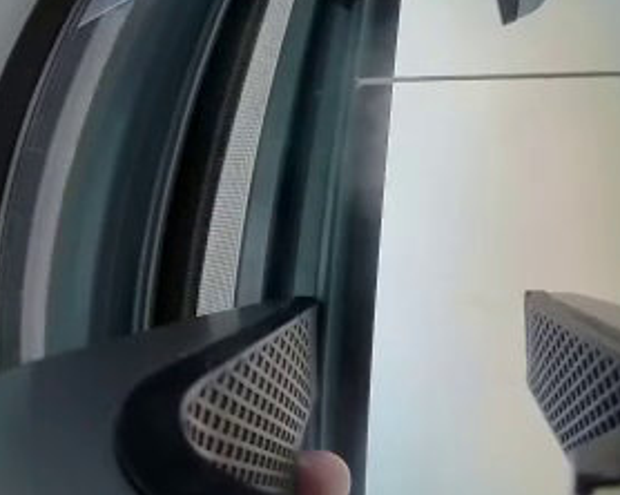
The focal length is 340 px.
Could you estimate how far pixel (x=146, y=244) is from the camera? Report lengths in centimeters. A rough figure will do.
12 centimeters
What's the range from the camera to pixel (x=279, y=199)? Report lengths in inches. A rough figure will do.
4 inches
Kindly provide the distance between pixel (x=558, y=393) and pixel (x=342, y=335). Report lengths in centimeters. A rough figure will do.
6 centimeters
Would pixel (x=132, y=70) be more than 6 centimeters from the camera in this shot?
Yes
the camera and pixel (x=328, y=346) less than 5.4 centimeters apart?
No
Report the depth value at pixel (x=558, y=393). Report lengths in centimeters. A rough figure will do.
7 centimeters
